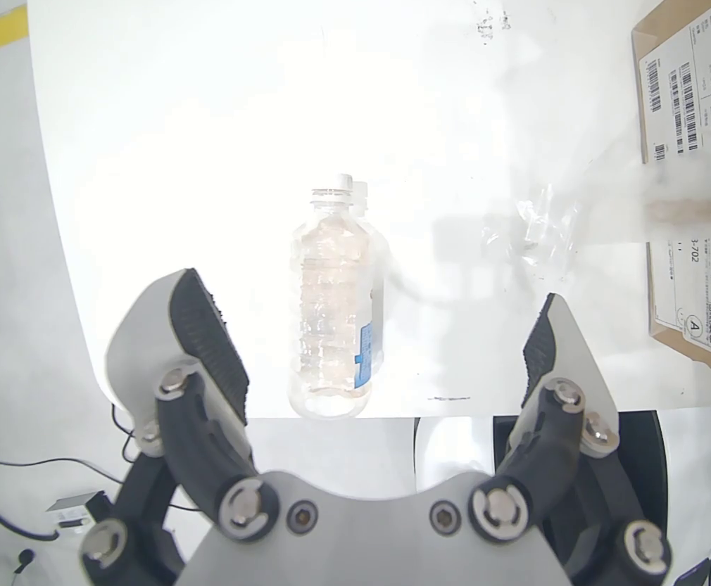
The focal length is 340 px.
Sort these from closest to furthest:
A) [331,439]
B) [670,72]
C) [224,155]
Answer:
[670,72] → [224,155] → [331,439]

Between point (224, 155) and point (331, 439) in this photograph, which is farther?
point (331, 439)

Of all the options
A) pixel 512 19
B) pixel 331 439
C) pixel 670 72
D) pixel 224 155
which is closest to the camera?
pixel 670 72

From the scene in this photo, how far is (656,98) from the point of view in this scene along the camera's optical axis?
0.664 ft

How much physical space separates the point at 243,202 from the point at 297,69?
0.382ft

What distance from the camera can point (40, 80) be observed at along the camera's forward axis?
30.0 cm

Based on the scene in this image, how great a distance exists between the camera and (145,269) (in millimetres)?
321

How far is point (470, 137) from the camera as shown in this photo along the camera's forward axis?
25.2 centimetres

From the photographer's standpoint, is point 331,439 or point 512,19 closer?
point 512,19

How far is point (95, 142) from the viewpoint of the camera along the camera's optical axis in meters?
0.30

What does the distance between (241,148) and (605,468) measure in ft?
1.01

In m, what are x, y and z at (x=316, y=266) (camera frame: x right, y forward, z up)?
(-0.025, 0.216, 0.017)

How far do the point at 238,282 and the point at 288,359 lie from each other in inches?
3.28

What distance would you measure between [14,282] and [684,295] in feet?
5.34

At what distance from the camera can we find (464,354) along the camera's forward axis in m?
0.29

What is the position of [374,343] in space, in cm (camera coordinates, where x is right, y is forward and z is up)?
(1.7, 29.9, -4.5)

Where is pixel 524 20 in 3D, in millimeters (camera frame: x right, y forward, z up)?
(126, 226, 204)

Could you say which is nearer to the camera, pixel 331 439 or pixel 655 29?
pixel 655 29

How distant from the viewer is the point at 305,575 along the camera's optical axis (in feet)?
0.17

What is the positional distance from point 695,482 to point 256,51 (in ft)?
2.98

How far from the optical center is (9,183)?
1057 millimetres

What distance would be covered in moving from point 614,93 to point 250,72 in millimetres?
285

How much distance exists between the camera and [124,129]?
0.29 m
